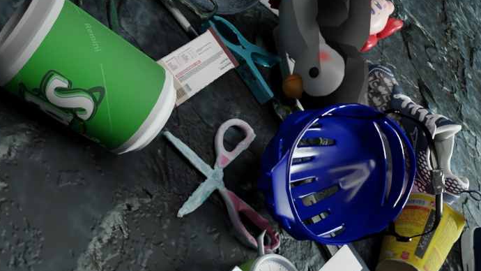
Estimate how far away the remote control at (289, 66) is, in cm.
88.4
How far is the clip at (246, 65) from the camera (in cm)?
78.2
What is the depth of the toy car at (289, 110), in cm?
80.5
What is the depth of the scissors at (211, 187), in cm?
67.5
